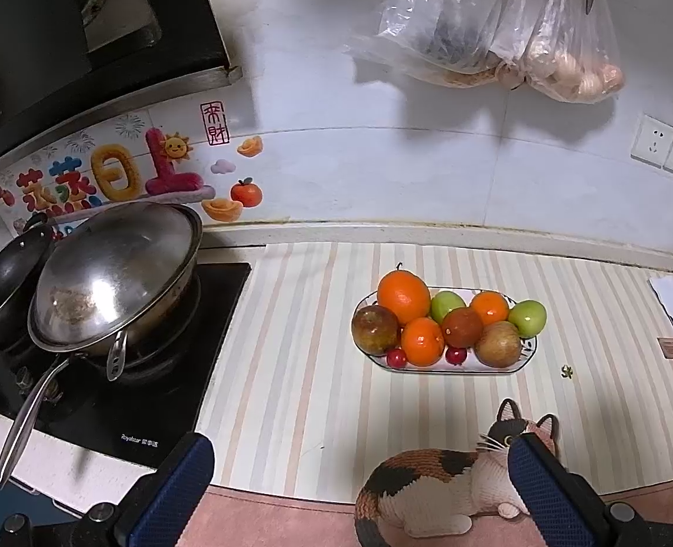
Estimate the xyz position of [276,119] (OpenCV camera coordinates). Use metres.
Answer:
(-0.100, -0.257, 0.558)

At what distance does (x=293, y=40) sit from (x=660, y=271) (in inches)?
35.79

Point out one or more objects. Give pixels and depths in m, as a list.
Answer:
- oval plate [527, 354]: 0.460 m
- striped mat [298, 378]: 0.495 m

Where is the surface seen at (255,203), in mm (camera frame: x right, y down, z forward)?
(-156, -138, 681)

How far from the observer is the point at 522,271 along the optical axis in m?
0.62

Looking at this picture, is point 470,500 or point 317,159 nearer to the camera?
point 470,500

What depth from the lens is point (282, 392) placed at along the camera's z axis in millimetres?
479

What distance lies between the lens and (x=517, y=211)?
2.041 feet

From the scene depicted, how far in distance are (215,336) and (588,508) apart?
0.56 meters

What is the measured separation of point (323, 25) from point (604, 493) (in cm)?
75.7

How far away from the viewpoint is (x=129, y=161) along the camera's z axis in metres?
0.62

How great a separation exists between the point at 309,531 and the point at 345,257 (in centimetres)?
47.1

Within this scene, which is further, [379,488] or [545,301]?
[545,301]

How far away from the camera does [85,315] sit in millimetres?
377

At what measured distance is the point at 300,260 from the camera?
0.68m

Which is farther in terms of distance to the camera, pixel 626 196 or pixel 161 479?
pixel 626 196

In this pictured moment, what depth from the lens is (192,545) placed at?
320mm

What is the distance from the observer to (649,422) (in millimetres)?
366
